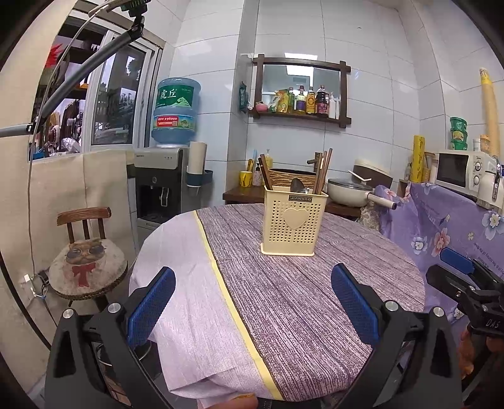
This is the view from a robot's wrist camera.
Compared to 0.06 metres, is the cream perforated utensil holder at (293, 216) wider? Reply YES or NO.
YES.
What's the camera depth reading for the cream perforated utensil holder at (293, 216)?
Roughly 0.419 metres.
